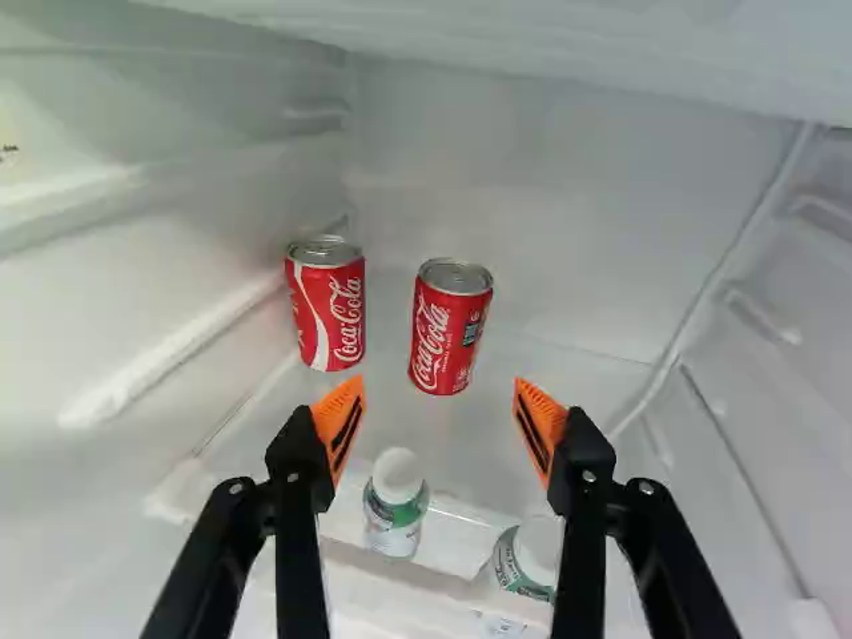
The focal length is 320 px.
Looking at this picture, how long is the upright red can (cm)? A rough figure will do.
Roughly 11 cm.
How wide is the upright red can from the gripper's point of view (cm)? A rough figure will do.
About 6 cm across.
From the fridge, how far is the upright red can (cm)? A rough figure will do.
About 17 cm.
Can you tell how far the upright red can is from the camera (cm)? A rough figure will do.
Approximately 23 cm.
